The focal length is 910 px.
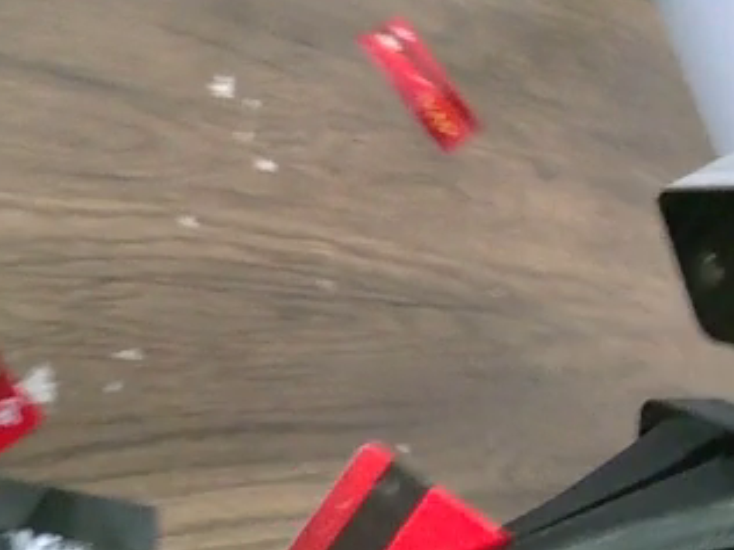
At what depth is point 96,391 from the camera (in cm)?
33.7

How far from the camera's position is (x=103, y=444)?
0.329m

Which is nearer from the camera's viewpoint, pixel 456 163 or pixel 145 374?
pixel 145 374

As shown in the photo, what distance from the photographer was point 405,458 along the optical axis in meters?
0.424

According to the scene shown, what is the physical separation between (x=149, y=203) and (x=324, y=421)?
0.403 feet

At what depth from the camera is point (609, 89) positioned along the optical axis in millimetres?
726

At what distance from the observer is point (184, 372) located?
0.367m

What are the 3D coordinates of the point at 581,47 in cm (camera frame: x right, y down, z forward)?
(16.1, -17.1, 72.6)

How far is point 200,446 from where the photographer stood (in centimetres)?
35.6

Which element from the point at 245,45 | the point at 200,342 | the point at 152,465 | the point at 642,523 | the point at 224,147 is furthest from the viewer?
the point at 245,45

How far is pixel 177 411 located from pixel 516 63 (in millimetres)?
398

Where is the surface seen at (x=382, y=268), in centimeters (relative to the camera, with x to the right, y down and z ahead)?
(0.7, -0.3, 47.2)

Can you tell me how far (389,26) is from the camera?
0.572m

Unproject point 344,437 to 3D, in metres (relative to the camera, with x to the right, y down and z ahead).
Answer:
(-0.010, 0.073, 0.407)

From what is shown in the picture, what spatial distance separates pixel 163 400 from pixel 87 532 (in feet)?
0.211

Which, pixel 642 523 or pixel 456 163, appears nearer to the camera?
pixel 642 523

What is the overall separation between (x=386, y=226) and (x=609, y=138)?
0.270m

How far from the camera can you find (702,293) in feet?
0.737

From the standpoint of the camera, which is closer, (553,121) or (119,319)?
(119,319)

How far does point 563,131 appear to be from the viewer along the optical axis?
65.3 centimetres

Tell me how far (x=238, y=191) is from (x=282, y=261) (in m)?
0.039

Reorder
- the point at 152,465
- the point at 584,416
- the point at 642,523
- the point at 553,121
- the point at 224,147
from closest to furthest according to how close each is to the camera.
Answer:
the point at 642,523 → the point at 152,465 → the point at 224,147 → the point at 584,416 → the point at 553,121

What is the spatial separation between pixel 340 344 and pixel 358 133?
13.5 cm
